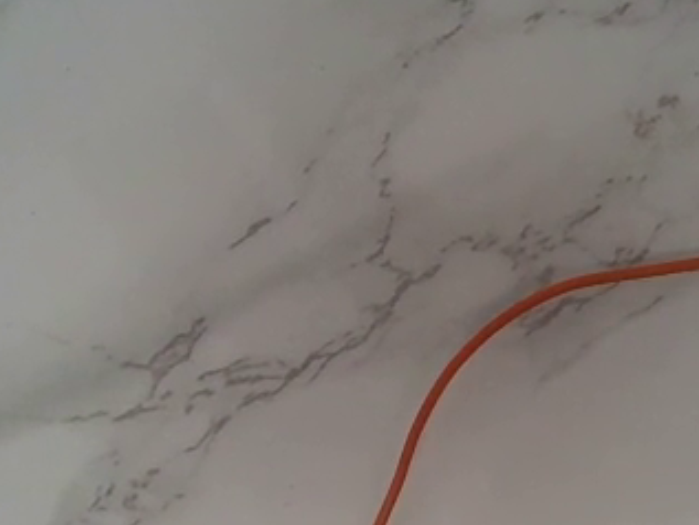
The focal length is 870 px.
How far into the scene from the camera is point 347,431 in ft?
0.481

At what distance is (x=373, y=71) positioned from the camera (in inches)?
5.83

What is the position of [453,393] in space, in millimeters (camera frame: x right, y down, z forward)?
(17, 22, 142)

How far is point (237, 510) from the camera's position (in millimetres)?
151

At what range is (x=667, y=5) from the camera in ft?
0.445

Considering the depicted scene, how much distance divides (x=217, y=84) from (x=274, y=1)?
1.7 cm

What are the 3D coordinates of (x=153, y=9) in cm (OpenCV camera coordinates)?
(-3.4, -4.4, 16.0)

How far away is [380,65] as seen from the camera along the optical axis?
148 millimetres

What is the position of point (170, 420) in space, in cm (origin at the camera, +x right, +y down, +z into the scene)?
(-3.2, 2.8, 15.5)

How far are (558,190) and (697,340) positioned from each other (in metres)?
0.032

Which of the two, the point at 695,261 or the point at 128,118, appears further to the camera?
the point at 128,118

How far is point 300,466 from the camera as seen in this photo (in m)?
0.149

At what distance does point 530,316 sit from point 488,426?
0.019m

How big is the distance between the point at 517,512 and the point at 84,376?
8.1cm

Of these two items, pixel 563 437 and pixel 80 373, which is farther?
pixel 80 373

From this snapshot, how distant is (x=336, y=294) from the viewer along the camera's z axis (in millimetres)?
148

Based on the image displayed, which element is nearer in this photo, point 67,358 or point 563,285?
point 563,285

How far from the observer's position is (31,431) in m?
0.163

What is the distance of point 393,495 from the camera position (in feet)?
0.468

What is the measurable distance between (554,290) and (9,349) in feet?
0.329
